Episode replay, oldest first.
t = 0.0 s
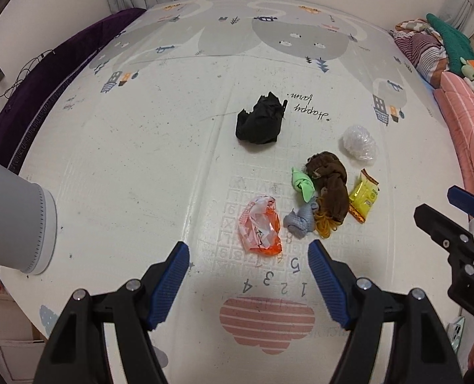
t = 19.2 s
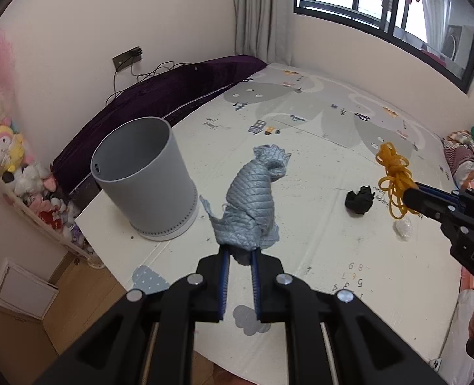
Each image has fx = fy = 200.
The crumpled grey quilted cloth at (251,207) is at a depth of 0.104 meters.
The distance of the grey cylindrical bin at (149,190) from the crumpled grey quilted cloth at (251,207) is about 0.344 meters.
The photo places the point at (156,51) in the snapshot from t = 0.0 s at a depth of 0.536 meters.
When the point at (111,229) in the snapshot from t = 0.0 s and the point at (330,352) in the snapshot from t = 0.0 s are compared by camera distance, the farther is the point at (111,229) in the snapshot from t = 0.0 s.
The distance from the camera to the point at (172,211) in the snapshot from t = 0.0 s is 0.350 meters.
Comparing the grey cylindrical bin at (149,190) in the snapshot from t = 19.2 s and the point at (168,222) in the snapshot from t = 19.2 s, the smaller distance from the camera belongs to the grey cylindrical bin at (149,190) in the snapshot from t = 19.2 s.
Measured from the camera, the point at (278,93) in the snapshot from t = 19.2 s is 1.019 meters away.
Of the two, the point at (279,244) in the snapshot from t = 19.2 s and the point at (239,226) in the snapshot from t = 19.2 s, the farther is the point at (279,244) in the snapshot from t = 19.2 s.
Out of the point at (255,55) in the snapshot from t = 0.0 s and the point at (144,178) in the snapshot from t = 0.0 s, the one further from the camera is the point at (255,55) in the snapshot from t = 0.0 s.
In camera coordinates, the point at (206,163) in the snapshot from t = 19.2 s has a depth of 0.723 meters.
